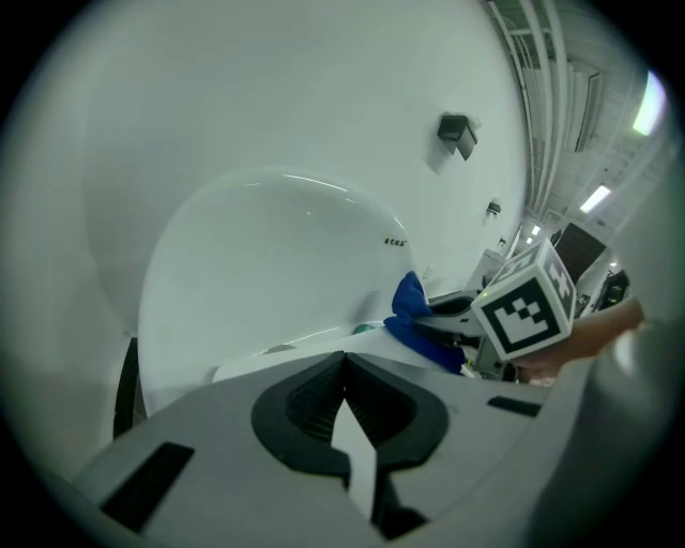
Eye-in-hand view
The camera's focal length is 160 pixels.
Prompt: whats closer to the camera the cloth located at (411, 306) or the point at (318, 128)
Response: the cloth located at (411, 306)

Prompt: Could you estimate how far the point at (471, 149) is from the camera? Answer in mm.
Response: The depth is 481 millimetres.

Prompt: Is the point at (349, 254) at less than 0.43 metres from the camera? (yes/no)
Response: Yes.

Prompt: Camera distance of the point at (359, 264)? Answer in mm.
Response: Approximately 230 millimetres.

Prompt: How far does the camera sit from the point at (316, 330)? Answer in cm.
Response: About 19.9 centimetres from the camera.

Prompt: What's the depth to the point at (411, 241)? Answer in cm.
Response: I'd say 76.8 centimetres.

